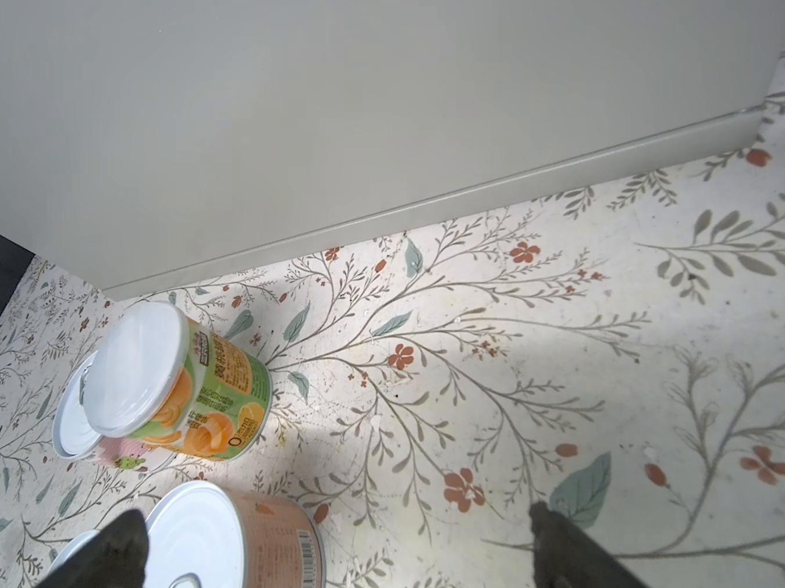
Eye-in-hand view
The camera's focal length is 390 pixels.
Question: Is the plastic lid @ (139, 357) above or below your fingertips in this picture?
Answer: above

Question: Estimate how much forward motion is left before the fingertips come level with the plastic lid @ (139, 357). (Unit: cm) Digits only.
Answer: 12.2

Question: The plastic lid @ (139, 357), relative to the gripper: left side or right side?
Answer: left

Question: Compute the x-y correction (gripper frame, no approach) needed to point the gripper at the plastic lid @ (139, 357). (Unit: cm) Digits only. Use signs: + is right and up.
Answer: -11.0, -3.3

